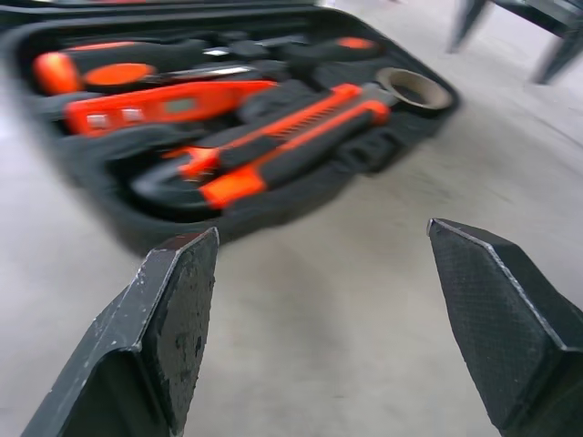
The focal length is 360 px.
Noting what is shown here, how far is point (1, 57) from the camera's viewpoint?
0.476 ft

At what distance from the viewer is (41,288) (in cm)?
11.3

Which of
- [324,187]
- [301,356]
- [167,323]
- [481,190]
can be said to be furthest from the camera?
[481,190]

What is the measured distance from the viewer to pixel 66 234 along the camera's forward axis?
125 millimetres

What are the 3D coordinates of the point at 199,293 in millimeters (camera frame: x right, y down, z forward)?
(-22, 17, 83)

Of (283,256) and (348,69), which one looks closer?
(283,256)

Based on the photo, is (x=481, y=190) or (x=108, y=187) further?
(x=481, y=190)

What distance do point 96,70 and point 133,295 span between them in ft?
0.437

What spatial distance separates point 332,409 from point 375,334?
0.033m

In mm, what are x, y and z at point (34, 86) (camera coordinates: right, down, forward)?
(-107, -55, 147)

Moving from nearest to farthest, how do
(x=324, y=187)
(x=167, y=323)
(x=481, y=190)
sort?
1. (x=167, y=323)
2. (x=324, y=187)
3. (x=481, y=190)

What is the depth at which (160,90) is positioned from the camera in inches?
6.26

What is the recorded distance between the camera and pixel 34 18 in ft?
0.540

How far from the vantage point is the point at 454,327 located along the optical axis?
0.304ft

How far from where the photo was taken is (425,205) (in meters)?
0.200

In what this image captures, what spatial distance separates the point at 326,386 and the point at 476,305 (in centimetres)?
6.6

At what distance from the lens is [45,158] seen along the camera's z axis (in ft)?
0.457

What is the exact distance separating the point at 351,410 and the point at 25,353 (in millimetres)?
102

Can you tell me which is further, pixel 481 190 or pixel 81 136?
pixel 481 190

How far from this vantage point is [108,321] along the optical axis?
6.1 cm

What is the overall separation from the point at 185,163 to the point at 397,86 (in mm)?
168

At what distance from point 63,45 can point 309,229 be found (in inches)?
5.73

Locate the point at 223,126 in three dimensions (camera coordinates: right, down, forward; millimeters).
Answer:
(-33, -44, 171)
